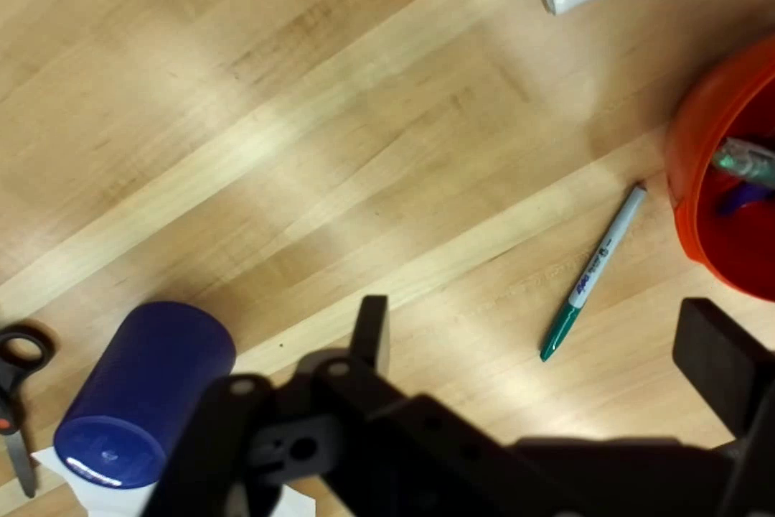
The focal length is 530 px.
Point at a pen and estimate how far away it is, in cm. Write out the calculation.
Position in the image: (568, 313)
Opposite edges: (541, 358), (643, 187)
Apparent size = sqrt((643 - 541)**2 + (358 - 187)**2) = 199 px
Physical size ~ 13.6 cm
Distance from the camera = focal length * physical size / apparent size = 530 * 13.6 / 199 = 36.2 cm
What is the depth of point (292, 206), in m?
0.329
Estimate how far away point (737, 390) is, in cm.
13.0
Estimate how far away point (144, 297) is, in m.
0.363
